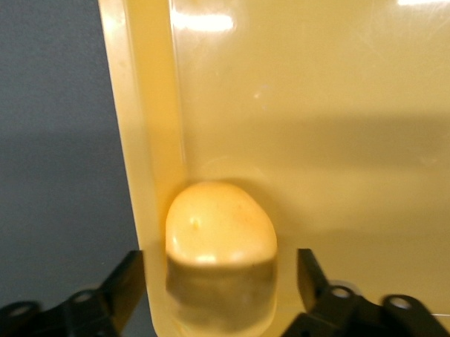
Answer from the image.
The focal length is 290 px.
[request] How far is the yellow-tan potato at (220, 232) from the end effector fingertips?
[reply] approx. 0.034 metres
